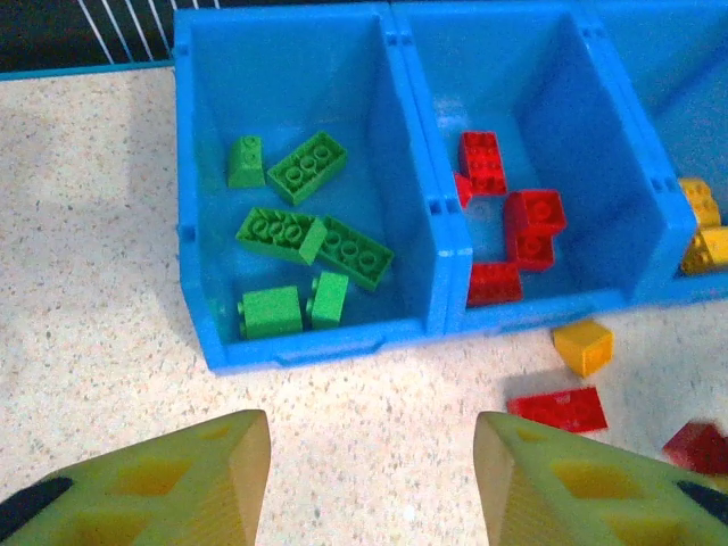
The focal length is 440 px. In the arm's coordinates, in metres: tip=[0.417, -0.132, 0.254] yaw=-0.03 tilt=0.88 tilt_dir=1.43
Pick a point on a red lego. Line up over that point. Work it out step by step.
Red lego: pixel (567, 410)
Going straight down, the gripper lands at: (326, 451)
Offset right in the picture ≈ 0.172 m
Offset up in the picture ≈ 0.028 m
Picture right, in the arm's axes = (cos(yaw), sin(yaw)) = (cos(-0.03), sin(-0.03)) = (1.000, -0.030)
Picture up, in the arm's axes = (-sin(yaw), cos(yaw)) = (0.030, 1.000)
Move = offset right × picture right + offset up × picture up = 0.172 × (1.000, -0.030) + 0.028 × (0.030, 1.000) = (0.173, 0.023) m
Target = tip + move = (0.417, -0.132) + (0.173, 0.023) = (0.590, -0.109) m
Distance to move = √(0.173² + 0.023²) = 0.175 m
Lined up before the move (within 0.02 m)? 0.175 ≥ 0.02, so no
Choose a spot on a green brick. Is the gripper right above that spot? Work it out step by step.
Green brick: pixel (347, 250)
Going straight down, the gripper lands at: (326, 451)
Offset right in the picture ≈ 0.010 m
Offset up in the picture ≈ 0.146 m
Picture right, in the arm's axes = (cos(yaw), sin(yaw)) = (cos(-0.03), sin(-0.03)) = (1.000, -0.030)
Picture up, in the arm's axes = (-sin(yaw), cos(yaw)) = (0.030, 1.000)
Move = offset right × picture right + offset up × picture up = 0.010 × (1.000, -0.030) + 0.146 × (0.030, 1.000) = (0.014, 0.146) m
Target = tip + move = (0.417, -0.132) + (0.014, 0.146) = (0.431, 0.014) m
Distance to move = √(0.014² + 0.146²) = 0.147 m
Lined up (within 0.02 m)? 0.147 ≥ 0.02, so no
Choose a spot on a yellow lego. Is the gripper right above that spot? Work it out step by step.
Yellow lego: pixel (585, 344)
Going straight down, the gripper lands at: (326, 451)
Offset right in the picture ≈ 0.191 m
Offset up in the picture ≈ 0.076 m
Picture right, in the arm's axes = (cos(yaw), sin(yaw)) = (cos(-0.03), sin(-0.03)) = (1.000, -0.030)
Picture up, in the arm's axes = (-sin(yaw), cos(yaw)) = (0.030, 1.000)
Move = offset right × picture right + offset up × picture up = 0.191 × (1.000, -0.030) + 0.076 × (0.030, 1.000) = (0.193, 0.070) m
Target = tip + move = (0.417, -0.132) + (0.193, 0.070) = (0.610, -0.062) m
Distance to move = √(0.193² + 0.070²) = 0.205 m
Lined up (within 0.02 m)? 0.205 ≥ 0.02, so no
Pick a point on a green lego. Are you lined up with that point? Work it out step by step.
Green lego: pixel (316, 159)
Going straight down, the gripper lands at: (326, 451)
Offset right in the picture ≈ -0.019 m
Offset up in the picture ≈ 0.227 m
Picture right, in the arm's axes = (cos(yaw), sin(yaw)) = (cos(-0.03), sin(-0.03)) = (1.000, -0.030)
Picture up, in the arm's axes = (-sin(yaw), cos(yaw)) = (0.030, 1.000)
Move = offset right × picture right + offset up × picture up = -0.019 × (1.000, -0.030) + 0.227 × (0.030, 1.000) = (-0.012, 0.228) m
Target = tip + move = (0.417, -0.132) + (-0.012, 0.228) = (0.405, 0.096) m
Distance to move = √((-0.012)² + 0.228²) = 0.228 m
Lined up (within 0.02 m)? 0.228 ≥ 0.02, so no
